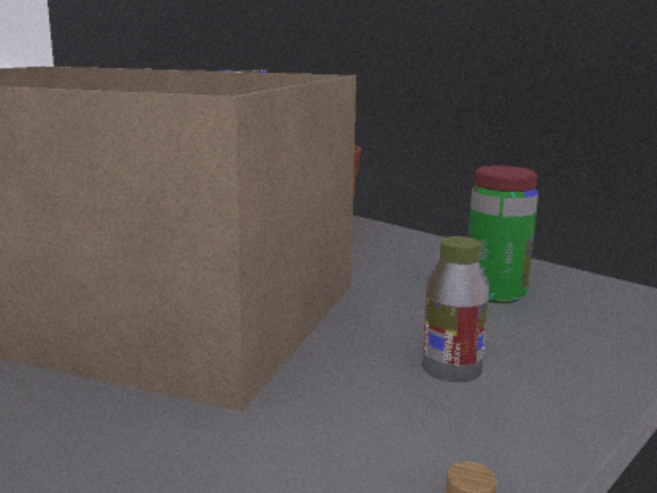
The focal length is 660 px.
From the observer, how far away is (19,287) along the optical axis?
1.674ft

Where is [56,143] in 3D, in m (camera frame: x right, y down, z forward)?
(-0.192, -0.072, 0.460)

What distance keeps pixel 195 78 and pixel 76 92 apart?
0.860ft

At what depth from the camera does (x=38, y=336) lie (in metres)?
0.518

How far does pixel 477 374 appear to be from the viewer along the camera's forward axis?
0.524 metres

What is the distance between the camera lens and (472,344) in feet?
1.676

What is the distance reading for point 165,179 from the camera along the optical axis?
0.439m

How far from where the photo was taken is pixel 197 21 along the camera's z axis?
1548 millimetres

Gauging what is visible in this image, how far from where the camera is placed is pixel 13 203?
0.488 metres

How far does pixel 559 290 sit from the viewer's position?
707 millimetres

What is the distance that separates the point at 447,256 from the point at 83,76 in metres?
0.479

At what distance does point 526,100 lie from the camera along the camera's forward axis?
1.049 m

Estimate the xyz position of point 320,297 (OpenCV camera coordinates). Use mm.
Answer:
(-7, 47, 612)

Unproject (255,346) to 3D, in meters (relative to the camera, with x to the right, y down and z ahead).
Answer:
(-0.053, 0.072, 0.481)
